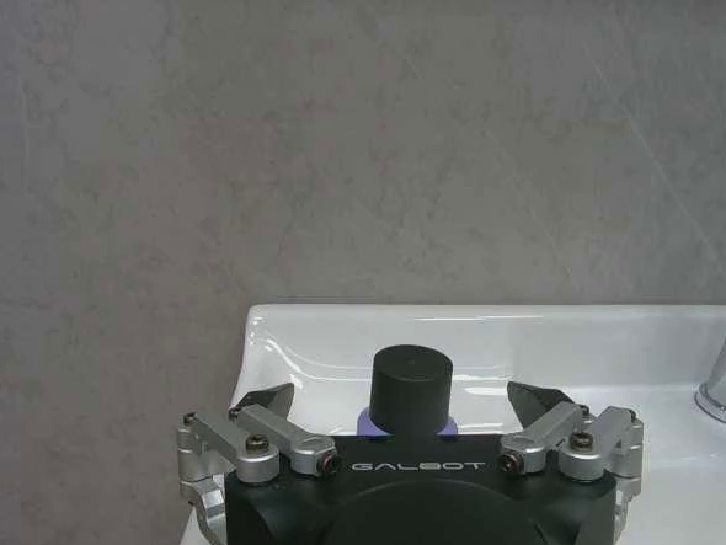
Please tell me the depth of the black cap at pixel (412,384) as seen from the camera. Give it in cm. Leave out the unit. 19.1
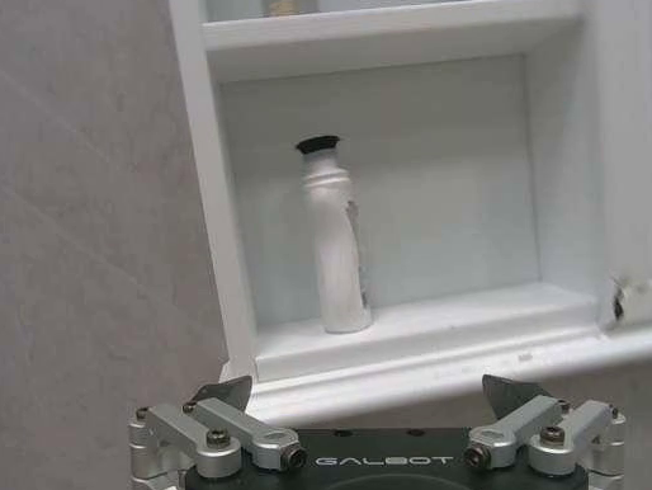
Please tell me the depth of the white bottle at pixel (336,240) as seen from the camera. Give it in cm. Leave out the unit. 39.2
